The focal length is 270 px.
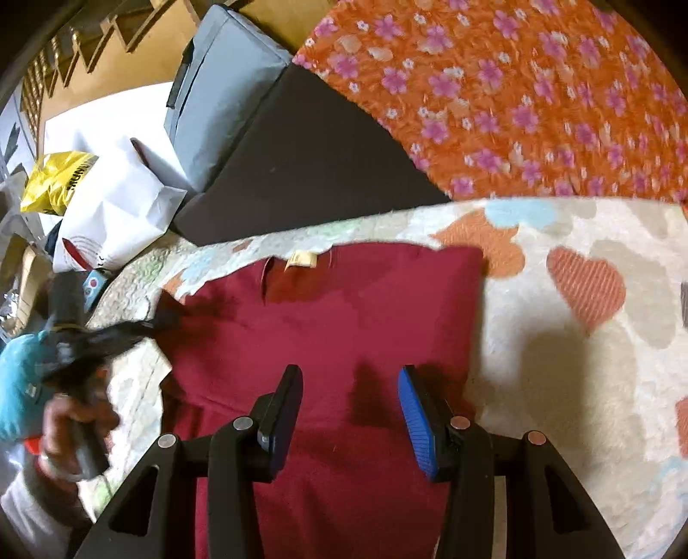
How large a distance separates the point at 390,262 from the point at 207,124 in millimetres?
399

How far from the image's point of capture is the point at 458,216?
0.29 m

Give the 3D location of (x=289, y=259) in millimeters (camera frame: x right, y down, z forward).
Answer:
(-72, -54, 334)

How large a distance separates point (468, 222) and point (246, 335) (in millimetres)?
283

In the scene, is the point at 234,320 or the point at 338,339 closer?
the point at 338,339

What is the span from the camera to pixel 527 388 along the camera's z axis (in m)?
0.15

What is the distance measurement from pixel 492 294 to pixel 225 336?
284 mm

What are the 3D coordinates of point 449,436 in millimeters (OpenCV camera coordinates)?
(33, 43, 71)

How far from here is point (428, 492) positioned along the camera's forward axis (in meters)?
0.13

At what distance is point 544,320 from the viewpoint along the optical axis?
172mm

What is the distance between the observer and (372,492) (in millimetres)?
146

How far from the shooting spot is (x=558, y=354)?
0.495ft

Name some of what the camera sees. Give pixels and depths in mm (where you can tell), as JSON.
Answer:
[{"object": "grey cushion", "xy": [215, 99], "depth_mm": 296}, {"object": "dark red garment", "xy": [344, 310], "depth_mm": 247}, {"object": "yellow bag", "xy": [56, 181]}]

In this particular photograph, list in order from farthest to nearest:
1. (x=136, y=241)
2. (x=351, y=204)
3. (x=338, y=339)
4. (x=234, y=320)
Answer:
(x=136, y=241), (x=351, y=204), (x=234, y=320), (x=338, y=339)

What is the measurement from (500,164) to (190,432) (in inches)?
18.68

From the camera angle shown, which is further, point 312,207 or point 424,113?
point 312,207

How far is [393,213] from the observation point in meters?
0.35

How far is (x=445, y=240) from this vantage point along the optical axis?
27.0cm
